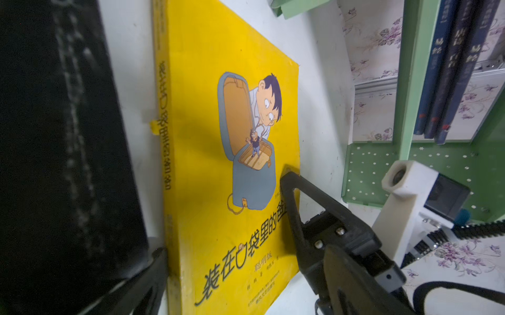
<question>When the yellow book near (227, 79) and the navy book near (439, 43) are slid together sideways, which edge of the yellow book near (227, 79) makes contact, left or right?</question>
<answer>Right</answer>
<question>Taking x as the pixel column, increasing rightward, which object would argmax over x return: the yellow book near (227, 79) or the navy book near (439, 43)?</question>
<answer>The navy book</answer>
